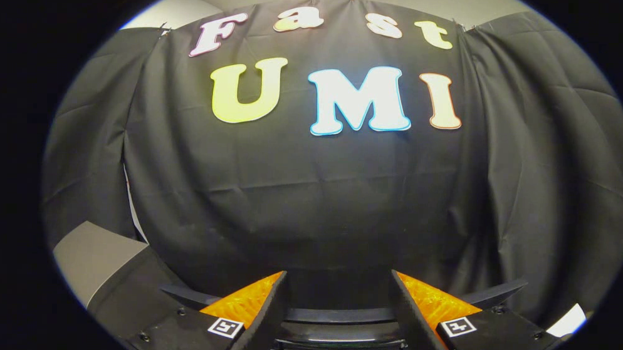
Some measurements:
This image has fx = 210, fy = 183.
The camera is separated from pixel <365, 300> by 775 mm.
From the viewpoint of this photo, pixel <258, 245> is 778 mm away.
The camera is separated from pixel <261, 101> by 743 mm.
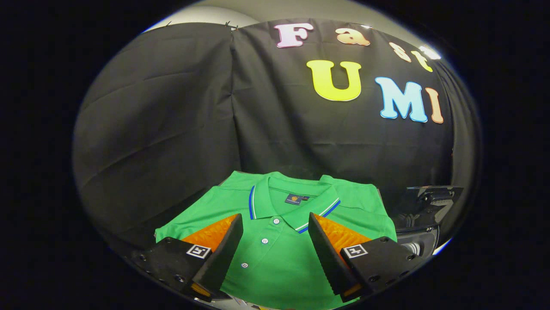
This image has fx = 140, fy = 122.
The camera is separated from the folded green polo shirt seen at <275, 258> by 139 mm.
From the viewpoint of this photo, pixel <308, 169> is 896 mm away.
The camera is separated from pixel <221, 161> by 761 mm.
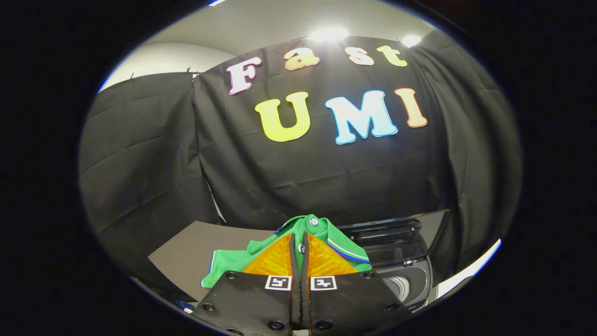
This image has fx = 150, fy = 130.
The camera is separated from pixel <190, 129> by 801 mm.
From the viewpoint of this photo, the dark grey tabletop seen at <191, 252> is 276 mm away.
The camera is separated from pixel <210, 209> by 875 mm.
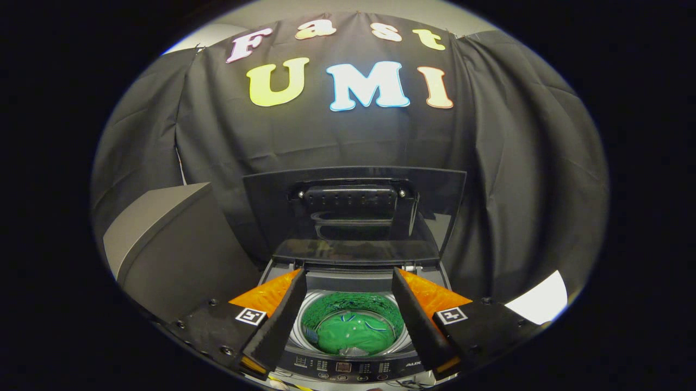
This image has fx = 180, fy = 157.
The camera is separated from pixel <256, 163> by 773 mm.
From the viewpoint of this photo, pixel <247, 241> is 957 mm away.
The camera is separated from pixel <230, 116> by 638 mm.
